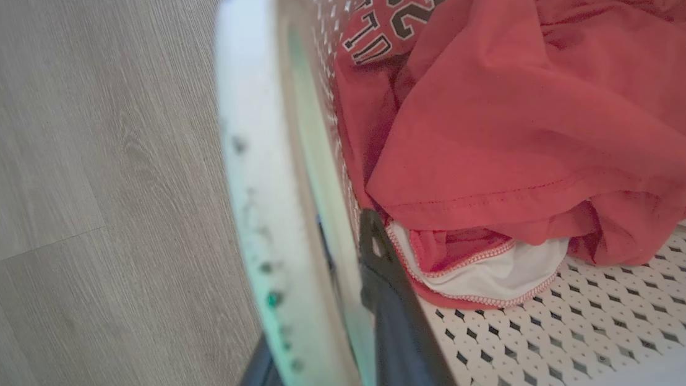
Operator: From the camera, how far is point (151, 109) in millimeters?
Robot: approx. 381mm
Operator: Find the depth of point (150, 192). [millimeters]
Robot: approx. 394mm
Operator: How far away from the viewer does point (31, 214) sit in millimeters?
Robot: approx. 394mm
Operator: In this picture, how far from the camera is point (130, 184) in millimeters?
Robot: approx. 392mm
Operator: Length of the straight line joining point (41, 287) and point (151, 109) in millimeters?
Robot: approx. 285mm
